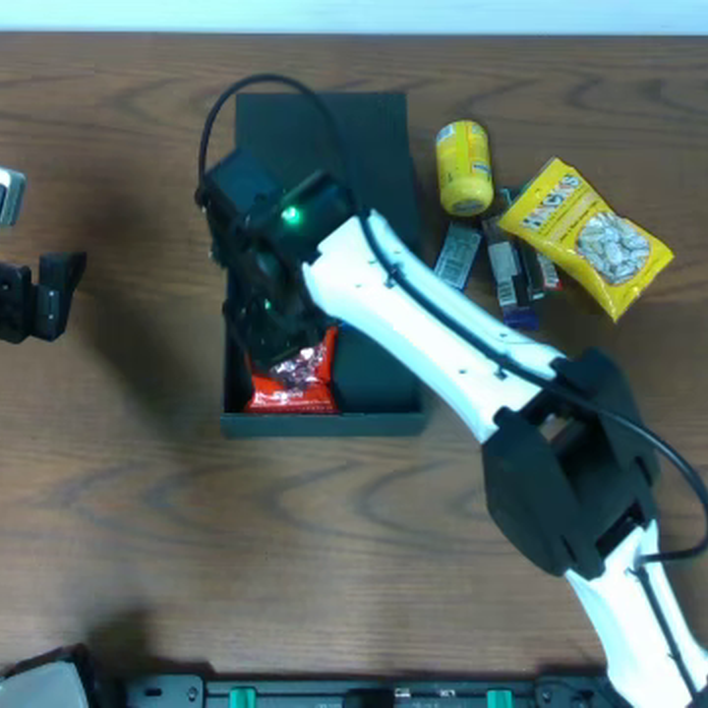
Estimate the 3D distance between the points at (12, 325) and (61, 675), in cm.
26.2
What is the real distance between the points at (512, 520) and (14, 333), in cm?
39.8
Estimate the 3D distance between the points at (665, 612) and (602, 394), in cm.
20.4
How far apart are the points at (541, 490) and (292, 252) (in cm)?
22.2
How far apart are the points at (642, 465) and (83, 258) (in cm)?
46.6
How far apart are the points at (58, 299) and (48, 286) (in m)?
0.01
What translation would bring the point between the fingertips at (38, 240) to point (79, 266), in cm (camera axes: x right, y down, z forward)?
4.0, 2.3, -1.6
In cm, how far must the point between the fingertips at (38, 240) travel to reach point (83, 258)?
5.0
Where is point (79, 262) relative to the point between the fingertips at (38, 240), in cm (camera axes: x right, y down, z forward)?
4.3, 2.1, -2.6
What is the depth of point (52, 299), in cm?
68.5
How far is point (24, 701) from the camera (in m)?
0.58
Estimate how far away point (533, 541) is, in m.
0.54
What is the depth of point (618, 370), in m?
0.50
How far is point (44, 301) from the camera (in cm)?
68.8
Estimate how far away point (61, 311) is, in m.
0.69
